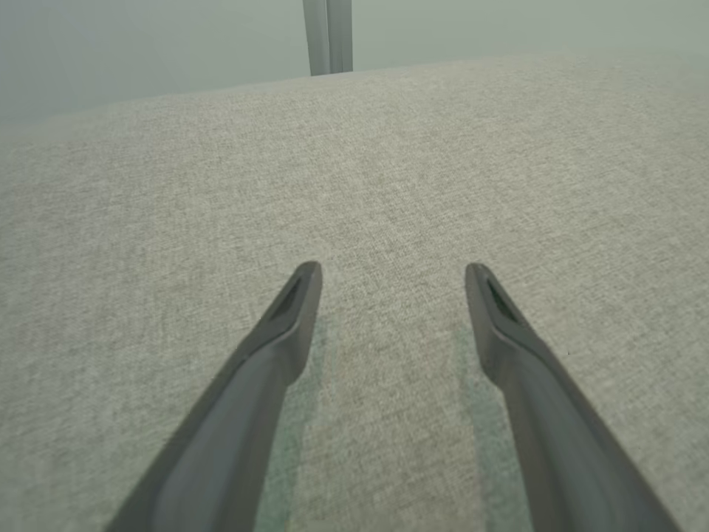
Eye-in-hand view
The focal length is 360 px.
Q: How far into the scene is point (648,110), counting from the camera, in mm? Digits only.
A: 230
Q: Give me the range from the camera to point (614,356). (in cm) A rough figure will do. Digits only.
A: 11
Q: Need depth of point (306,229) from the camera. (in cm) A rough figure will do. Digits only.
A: 15
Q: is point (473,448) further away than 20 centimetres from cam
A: No.
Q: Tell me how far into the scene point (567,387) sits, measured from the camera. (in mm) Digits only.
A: 65
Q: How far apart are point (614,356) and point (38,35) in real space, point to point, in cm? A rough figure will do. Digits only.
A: 63
